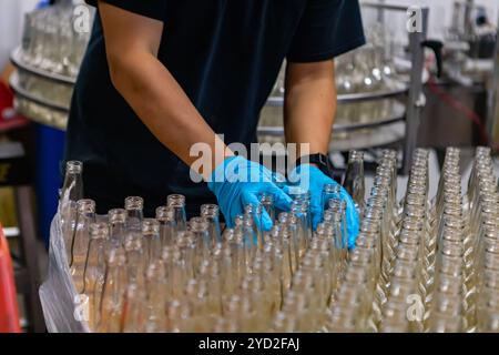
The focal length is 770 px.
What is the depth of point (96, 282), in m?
1.165
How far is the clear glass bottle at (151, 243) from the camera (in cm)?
115.4
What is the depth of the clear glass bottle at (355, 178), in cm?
159.3
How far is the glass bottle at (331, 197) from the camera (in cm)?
133.1
